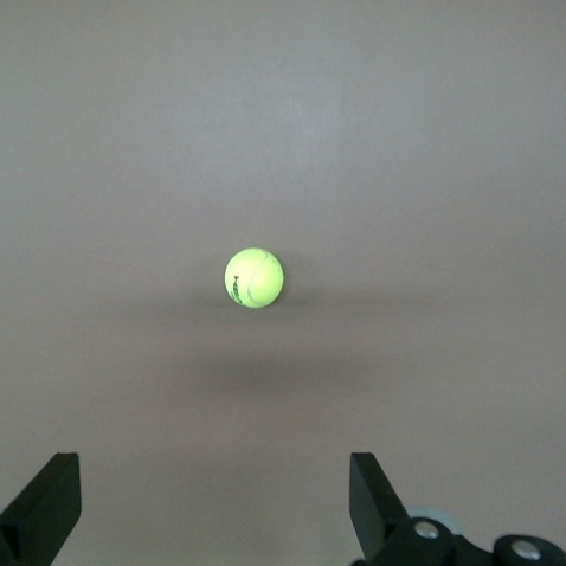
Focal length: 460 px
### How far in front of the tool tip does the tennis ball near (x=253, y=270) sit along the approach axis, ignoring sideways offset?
334 millimetres along the approach axis.

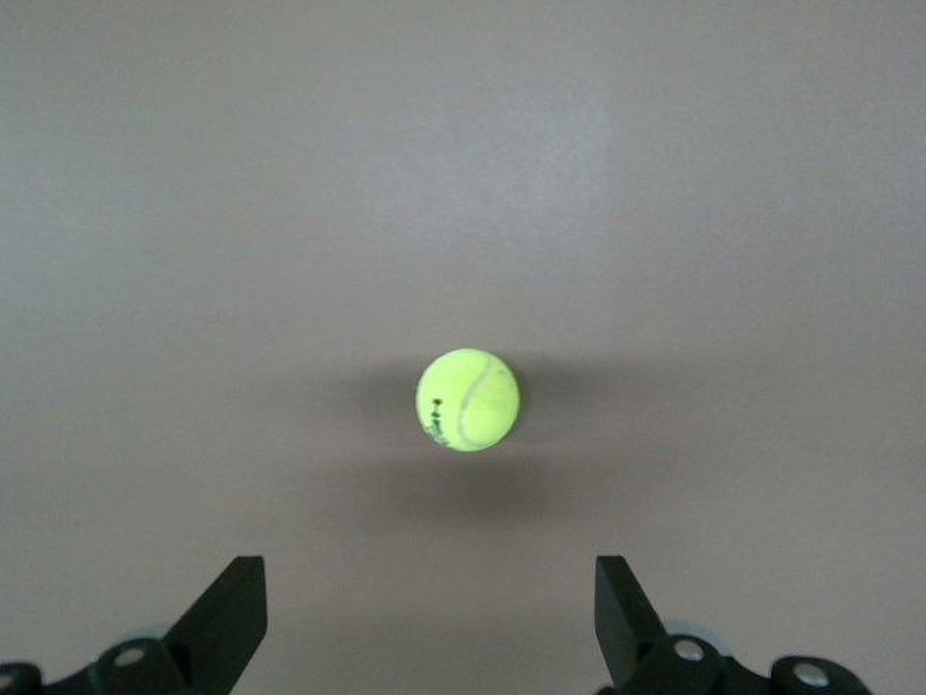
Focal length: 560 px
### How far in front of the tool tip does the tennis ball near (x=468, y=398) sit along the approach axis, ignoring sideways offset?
178 millimetres along the approach axis.

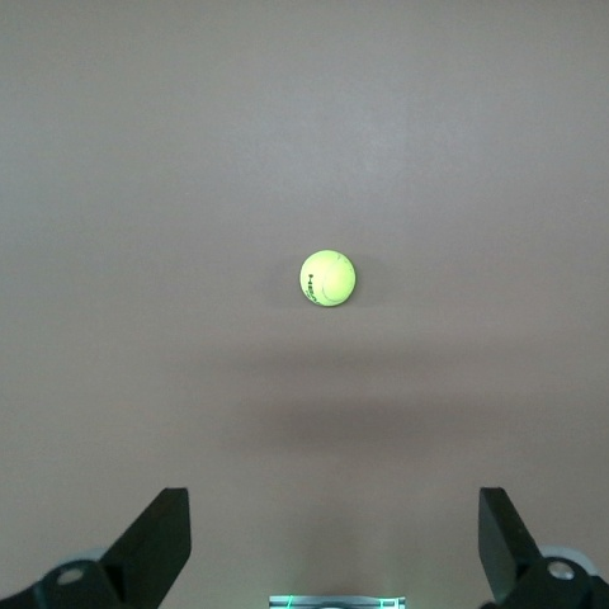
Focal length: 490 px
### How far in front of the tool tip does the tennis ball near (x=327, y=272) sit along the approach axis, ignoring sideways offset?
409 millimetres along the approach axis.

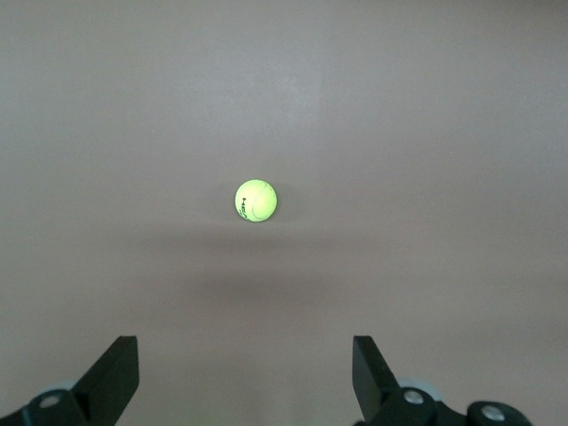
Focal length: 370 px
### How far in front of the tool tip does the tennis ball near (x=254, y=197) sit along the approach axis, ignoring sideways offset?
396 millimetres along the approach axis.

